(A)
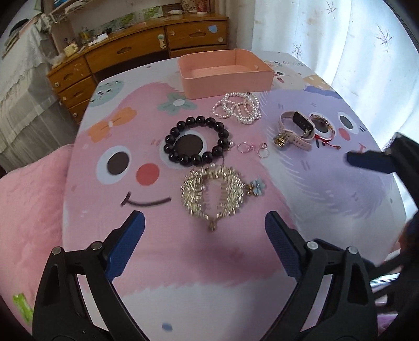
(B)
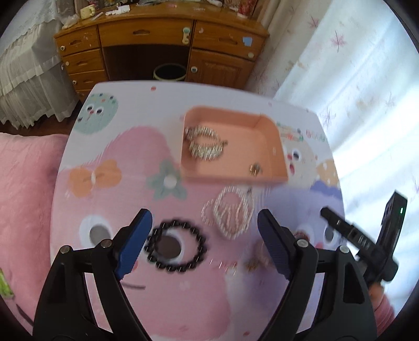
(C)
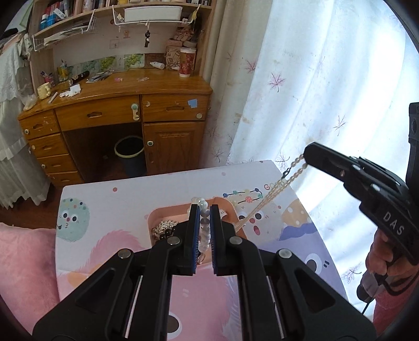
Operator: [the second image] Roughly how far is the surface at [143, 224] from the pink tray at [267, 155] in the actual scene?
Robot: Around 10.7 in
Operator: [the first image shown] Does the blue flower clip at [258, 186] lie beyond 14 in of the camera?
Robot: No
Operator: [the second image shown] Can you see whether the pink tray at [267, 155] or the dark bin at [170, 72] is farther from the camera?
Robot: The dark bin
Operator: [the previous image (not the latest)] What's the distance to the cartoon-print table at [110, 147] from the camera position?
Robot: Around 10.0 in
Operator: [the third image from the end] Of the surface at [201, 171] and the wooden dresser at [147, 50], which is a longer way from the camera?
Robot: The wooden dresser at [147, 50]
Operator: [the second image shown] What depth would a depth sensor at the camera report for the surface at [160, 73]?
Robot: Around 38.9 in
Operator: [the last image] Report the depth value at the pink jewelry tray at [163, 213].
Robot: Around 12.5 in
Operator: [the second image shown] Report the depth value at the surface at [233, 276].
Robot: Around 8.1 in
